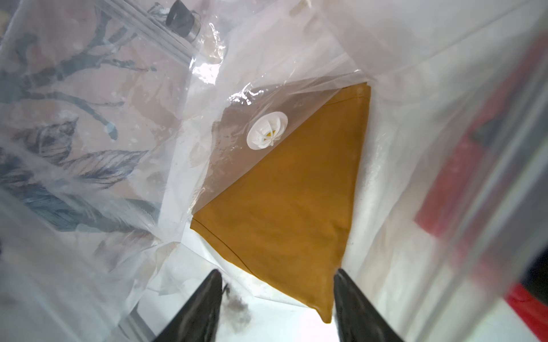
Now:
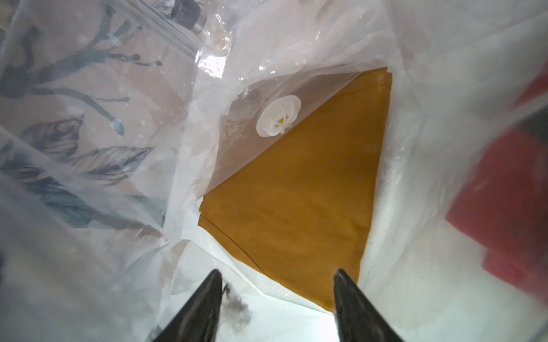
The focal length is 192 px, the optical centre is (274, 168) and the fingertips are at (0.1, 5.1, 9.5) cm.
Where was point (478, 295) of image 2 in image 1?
[440, 289]
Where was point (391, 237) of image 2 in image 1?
[368, 238]
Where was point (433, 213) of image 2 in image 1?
[404, 214]
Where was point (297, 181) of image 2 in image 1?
[284, 185]
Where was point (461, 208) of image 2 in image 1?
[426, 210]
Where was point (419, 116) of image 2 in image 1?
[394, 123]
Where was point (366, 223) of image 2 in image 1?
[346, 224]
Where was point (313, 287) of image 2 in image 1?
[297, 286]
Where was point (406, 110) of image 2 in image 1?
[384, 118]
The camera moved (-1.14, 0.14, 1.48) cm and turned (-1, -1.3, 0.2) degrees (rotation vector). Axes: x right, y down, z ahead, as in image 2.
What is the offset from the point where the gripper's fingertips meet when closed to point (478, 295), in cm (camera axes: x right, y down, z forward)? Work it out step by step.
Match in image 1: (440, 289)
Lens distortion: small
Without the rotation = (440, 289) rotated by (1, 1.3, -0.2) degrees = (446, 286)
Shift in x = 446 - 478 = -32 px
Pixels from centre = 446 - 274 = 172 px
Depth = (focal length · move right - pixels from centre · move ahead) / shift = (192 · (-1.14) - 172 · 1.48) / (-32) = (-218.88 - 254.56) / (-32) = -473.44 / (-32) = 14.8 cm
Right of the camera ≈ 15.7 cm
Down from the camera ≈ 9.2 cm
Offset = (right, down, depth) - fingertips = (15.7, 9.2, 14.8) - (0.1, 5.1, 9.5) = (15.6, 4.1, 5.3) cm
Between the fingers? no
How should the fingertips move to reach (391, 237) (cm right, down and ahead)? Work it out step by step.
Match in image 1: (368, 238)
Lens distortion: small
Without the rotation = (368, 238) rotated by (1, 1.3, -0.2) degrees = (373, 235)
Shift in x = 373 - 391 = -18 px
Pixels from centre = 373 - 274 = 99 px
Depth = (focal length · move right - pixels from centre · move ahead) / shift = (192 · (-1.14) - 99 · 1.48) / (-18) = (-218.88 - 146.52) / (-18) = -365.4 / (-18) = 20.3 cm
Right of the camera ≈ 12.3 cm
Down from the camera ≈ 6.8 cm
Offset = (right, down, depth) - fingertips = (12.3, 6.8, 20.3) - (0.1, 5.1, 9.5) = (12.2, 1.7, 10.8) cm
Between the fingers? no
